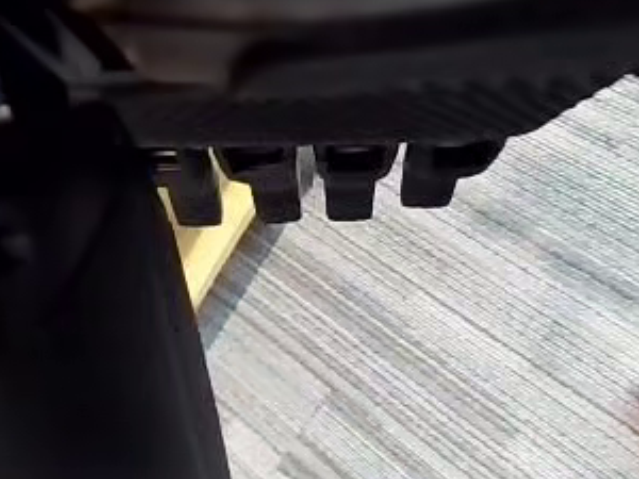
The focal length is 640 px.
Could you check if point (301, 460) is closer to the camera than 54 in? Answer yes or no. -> yes
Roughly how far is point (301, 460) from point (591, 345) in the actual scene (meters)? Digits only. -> 0.280
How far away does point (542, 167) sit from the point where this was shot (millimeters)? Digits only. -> 568
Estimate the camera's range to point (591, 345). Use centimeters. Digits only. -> 52.6
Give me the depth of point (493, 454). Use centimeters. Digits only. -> 53.7
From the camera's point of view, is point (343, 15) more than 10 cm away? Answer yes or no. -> no
